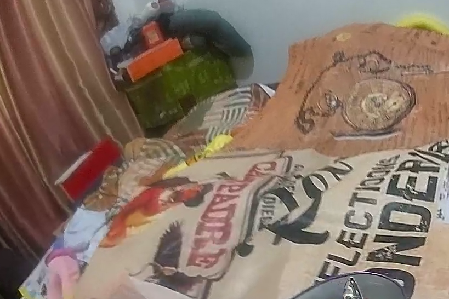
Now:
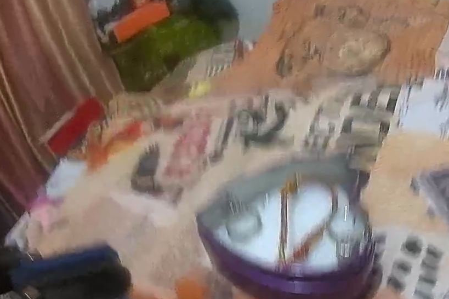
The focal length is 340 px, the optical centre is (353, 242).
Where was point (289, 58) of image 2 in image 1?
[310, 113]
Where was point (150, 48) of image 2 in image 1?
[164, 87]
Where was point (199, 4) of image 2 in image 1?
[212, 41]
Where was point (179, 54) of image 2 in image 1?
[194, 96]
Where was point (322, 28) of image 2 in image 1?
[343, 77]
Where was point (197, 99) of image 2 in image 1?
[216, 154]
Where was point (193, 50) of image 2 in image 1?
[208, 91]
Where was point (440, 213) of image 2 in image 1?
out of view
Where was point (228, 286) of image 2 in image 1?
out of view
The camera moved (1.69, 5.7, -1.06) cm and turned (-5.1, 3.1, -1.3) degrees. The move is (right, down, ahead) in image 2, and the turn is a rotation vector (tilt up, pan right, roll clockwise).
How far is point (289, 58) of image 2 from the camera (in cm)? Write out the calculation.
In image 1: (310, 113)
Lens distortion: too large to triangulate
Estimated depth ≈ 55.3 cm
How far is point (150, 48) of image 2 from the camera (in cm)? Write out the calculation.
In image 1: (164, 87)
Lens distortion: too large to triangulate
Estimated depth ≈ 118.6 cm
